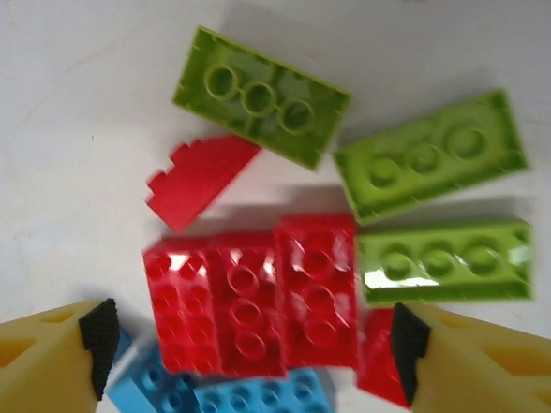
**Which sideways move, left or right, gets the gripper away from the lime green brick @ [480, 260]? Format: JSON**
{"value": "left"}

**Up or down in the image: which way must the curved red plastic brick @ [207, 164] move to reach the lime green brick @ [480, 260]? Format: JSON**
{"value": "down"}

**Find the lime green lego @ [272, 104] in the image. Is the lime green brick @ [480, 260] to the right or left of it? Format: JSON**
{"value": "right"}

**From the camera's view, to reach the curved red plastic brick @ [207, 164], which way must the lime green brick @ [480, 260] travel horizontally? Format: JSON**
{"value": "left"}

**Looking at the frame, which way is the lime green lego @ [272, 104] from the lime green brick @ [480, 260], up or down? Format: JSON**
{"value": "up"}

